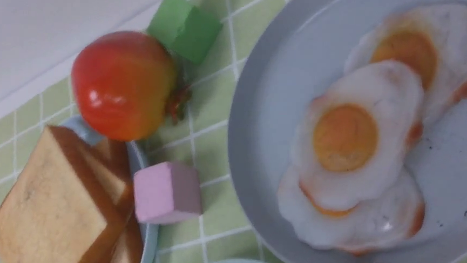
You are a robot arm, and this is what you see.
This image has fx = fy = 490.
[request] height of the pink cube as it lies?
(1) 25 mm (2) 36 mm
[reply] 2
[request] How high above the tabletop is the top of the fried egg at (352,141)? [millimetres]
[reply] 22 mm.
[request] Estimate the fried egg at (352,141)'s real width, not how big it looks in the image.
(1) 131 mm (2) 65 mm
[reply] 2
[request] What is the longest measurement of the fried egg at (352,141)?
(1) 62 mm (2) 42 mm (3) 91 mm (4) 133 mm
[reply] 3
